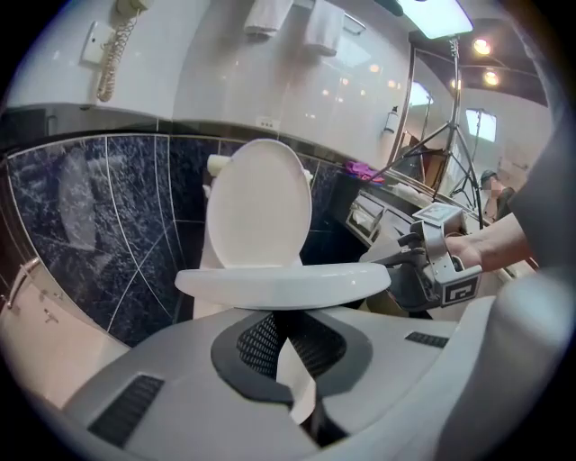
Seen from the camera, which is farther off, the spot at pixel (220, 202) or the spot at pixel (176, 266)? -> the spot at pixel (176, 266)
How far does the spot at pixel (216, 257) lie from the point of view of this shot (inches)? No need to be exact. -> ~17 in
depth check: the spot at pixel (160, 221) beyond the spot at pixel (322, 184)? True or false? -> false
